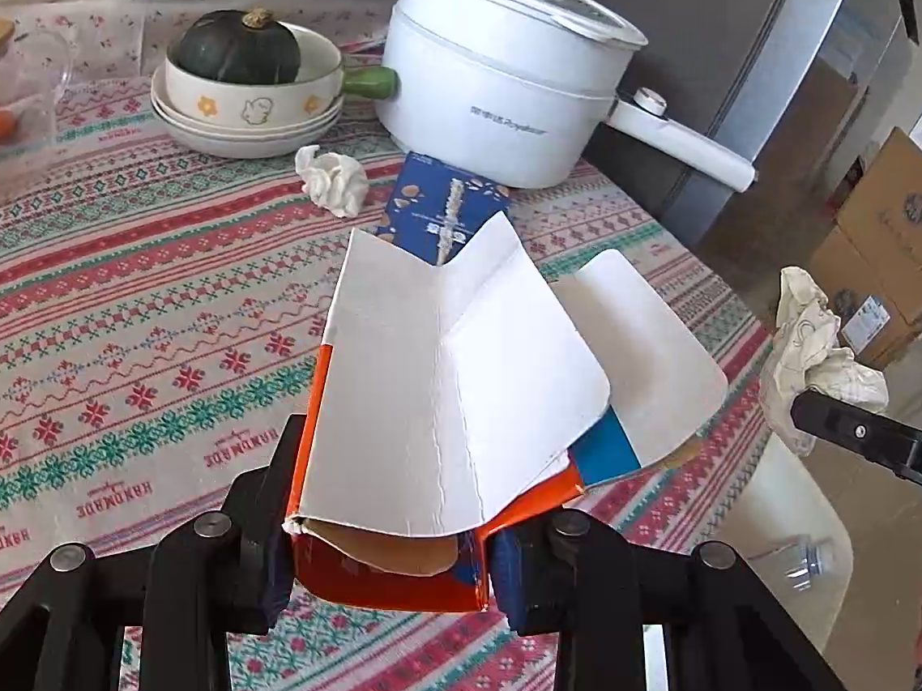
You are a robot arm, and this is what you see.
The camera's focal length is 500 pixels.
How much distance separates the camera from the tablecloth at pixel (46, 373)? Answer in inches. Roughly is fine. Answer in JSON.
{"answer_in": 9}
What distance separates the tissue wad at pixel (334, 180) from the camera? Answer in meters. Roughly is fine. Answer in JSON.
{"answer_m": 0.36}
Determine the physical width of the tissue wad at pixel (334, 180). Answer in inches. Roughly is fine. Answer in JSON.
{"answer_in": 2}
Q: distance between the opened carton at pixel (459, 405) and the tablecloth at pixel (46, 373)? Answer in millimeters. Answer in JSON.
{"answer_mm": 245}
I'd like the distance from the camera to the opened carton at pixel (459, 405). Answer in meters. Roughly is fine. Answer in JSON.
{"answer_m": 0.10}
